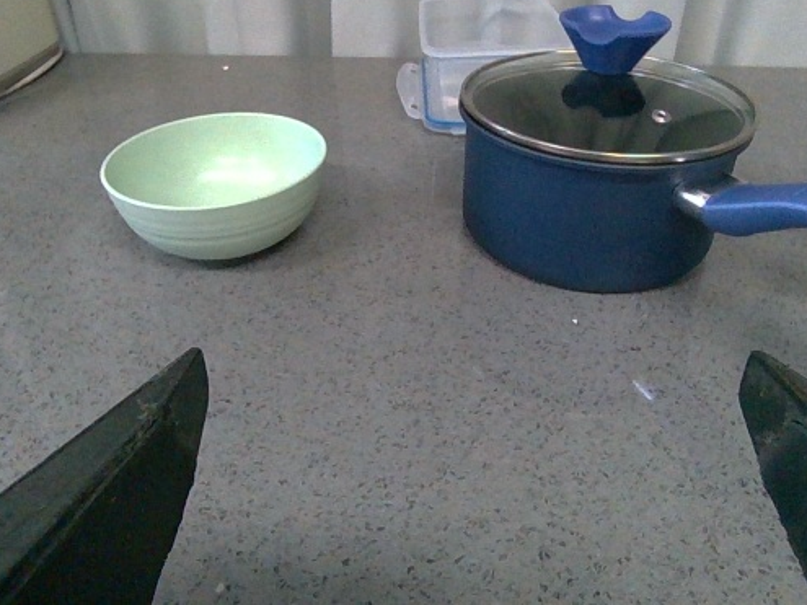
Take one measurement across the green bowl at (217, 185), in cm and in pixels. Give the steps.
Physical size ≈ 12.1 cm
Edge pixels: (103, 185), (318, 185)
Size in pixels = 318 − 103 = 215 px
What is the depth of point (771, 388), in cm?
9.3
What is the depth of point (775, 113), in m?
0.600
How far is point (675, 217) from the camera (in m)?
0.336
